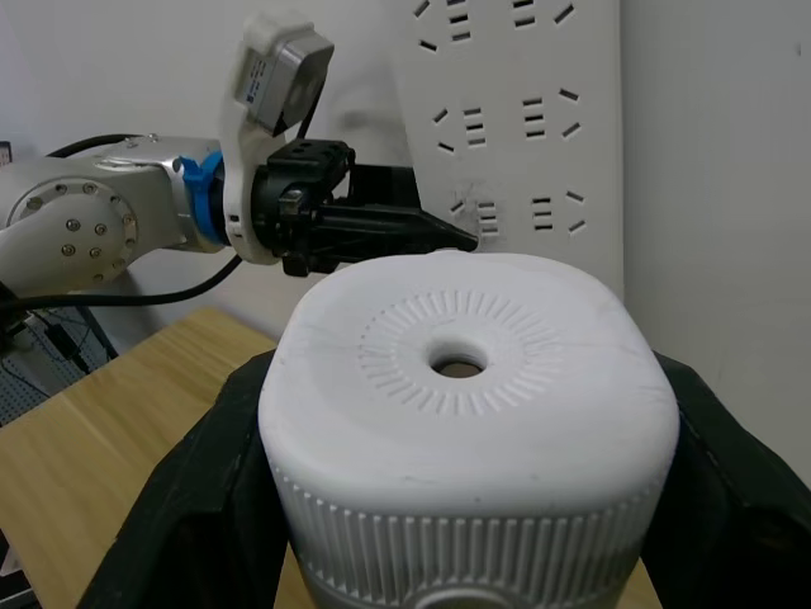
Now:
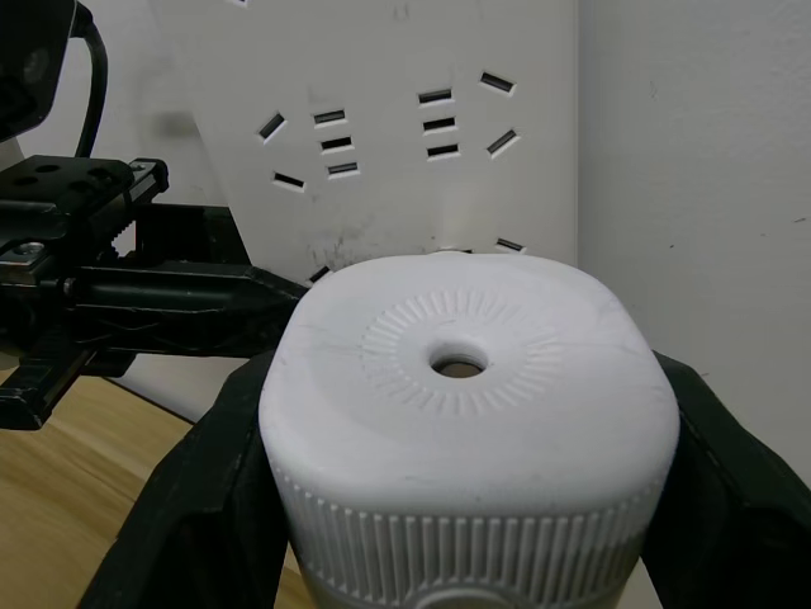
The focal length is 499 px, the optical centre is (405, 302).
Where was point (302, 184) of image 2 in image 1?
[453, 150]
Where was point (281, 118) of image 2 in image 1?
[446, 111]
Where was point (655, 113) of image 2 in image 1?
[682, 103]
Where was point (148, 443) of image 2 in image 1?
hidden
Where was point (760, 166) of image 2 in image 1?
[757, 135]
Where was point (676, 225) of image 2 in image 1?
[703, 180]
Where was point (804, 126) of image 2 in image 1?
[781, 105]
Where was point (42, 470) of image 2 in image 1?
hidden
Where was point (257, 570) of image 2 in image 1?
on the gripper
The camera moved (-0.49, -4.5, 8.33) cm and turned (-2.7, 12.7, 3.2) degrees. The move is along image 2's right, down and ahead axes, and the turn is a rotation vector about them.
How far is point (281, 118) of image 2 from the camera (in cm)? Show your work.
Same point in image 1: (446, 111)
Lens distortion: small
Corrected for the turn = (446, 111) rotated by (2.7, -12.7, -3.2) degrees = (323, 83)
Shift in x = 323 − 281 = 42 px
Pixels from centre = 323 − 405 = -82 px
Depth = (focal length × move right − pixels from centre × move ahead) ÷ shift = (499 × (-0.49) − (-82) × 8.33) ÷ 42 = (-244.51 − (-683.06)) ÷ 42 = 438.55 ÷ 42 = 10.4 cm
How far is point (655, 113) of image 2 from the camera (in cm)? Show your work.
Same point in image 1: (682, 103)
Lens distortion: small
Corrected for the turn = (682, 103) rotated by (2.7, -12.7, -3.2) degrees = (544, 83)
Shift in x = 544 − 655 = -111 px
Pixels from centre = 544 − 405 = 139 px
Depth = (focal length × move right − pixels from centre × move ahead) ÷ shift = (499 × (-0.49) − 139 × 8.33) ÷ (-111) = (-244.51 − 1157.87) ÷ (-111) = -1402.38 ÷ (-111) = 12.6 cm
